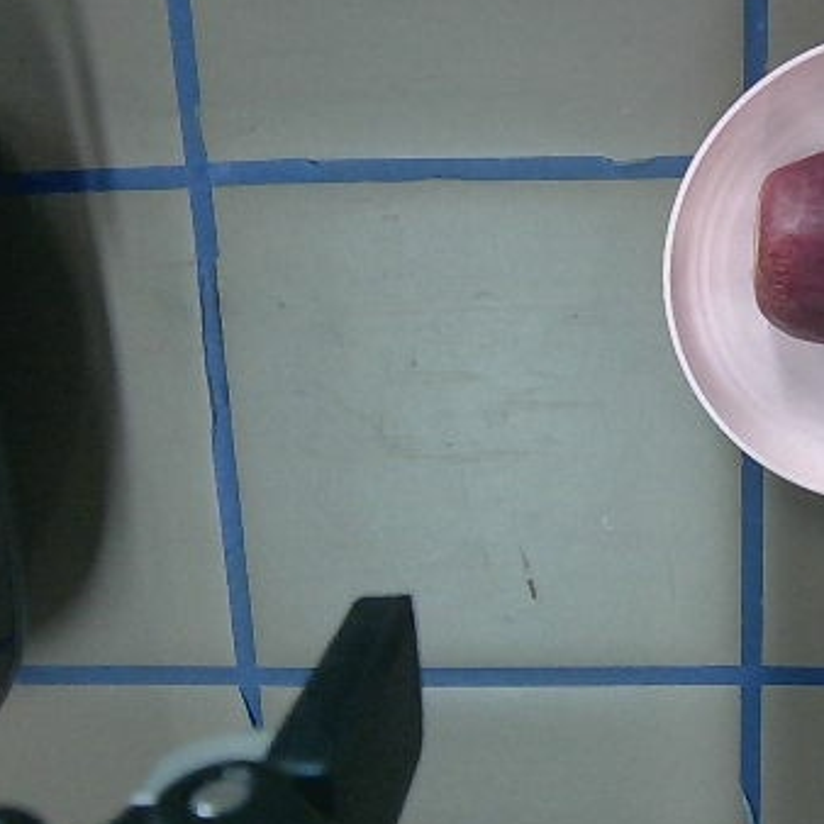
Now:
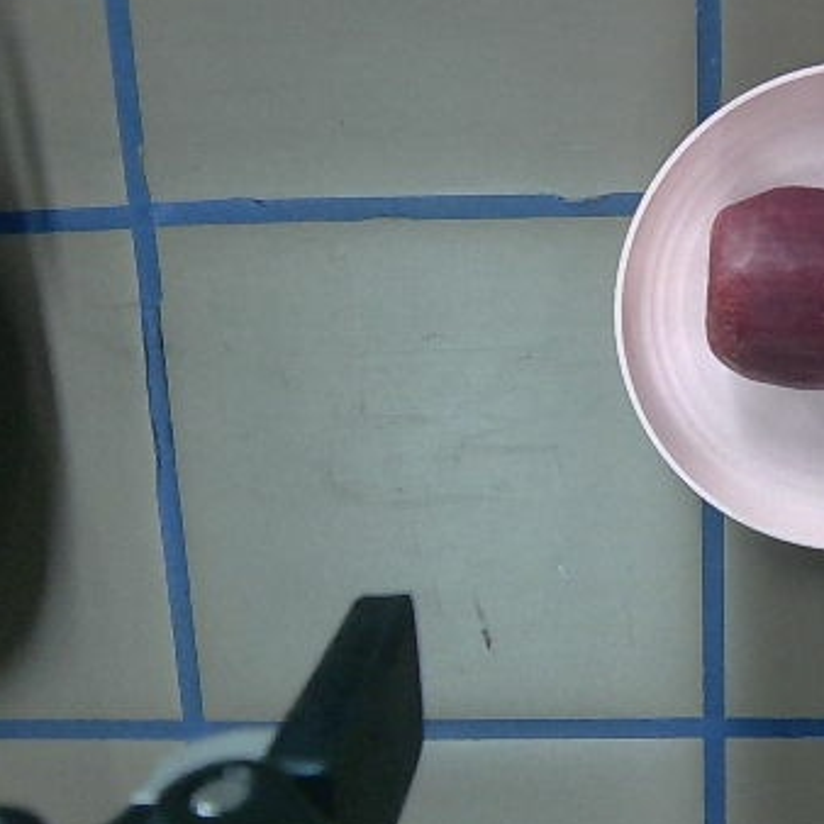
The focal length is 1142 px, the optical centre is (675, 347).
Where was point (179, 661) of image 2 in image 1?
[233, 610]
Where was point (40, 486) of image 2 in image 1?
[98, 439]
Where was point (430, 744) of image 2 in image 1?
[473, 692]
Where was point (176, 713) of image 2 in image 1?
[231, 660]
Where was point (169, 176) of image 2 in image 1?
[226, 136]
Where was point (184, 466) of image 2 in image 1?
[239, 421]
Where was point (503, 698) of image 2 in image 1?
[547, 646]
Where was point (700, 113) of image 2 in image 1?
[747, 77]
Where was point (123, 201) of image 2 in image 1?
[180, 160]
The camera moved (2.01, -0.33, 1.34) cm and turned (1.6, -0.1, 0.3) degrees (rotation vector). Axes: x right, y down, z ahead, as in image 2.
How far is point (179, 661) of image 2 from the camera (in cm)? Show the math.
Match in image 1: (233, 610)
Lens distortion: small
Without the rotation = (233, 610) rotated by (-1.6, 0.1, -0.3) degrees = (234, 646)
Shift in x = 234 - 179 = 55 px
Pixels from centre = 234 - 675 = -441 px
Depth = (focal length * move right - pixels from centre * move ahead) / shift = (1142 * 2.01 - (-441) * 1.34) / 55 = (2295.42 - (-590.94)) / 55 = 2886.36 / 55 = 52.5 cm
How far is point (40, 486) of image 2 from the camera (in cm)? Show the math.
Match in image 1: (98, 439)
Lens distortion: small
Without the rotation = (98, 439) rotated by (-1.6, 0.1, -0.3) degrees = (100, 474)
Shift in x = 100 - 40 = 60 px
Pixels from centre = 100 - 675 = -575 px
Depth = (focal length * move right - pixels from centre * move ahead) / shift = (1142 * 2.01 - (-575) * 1.34) / 60 = (2295.42 - (-770.5)) / 60 = 3065.92 / 60 = 51.1 cm
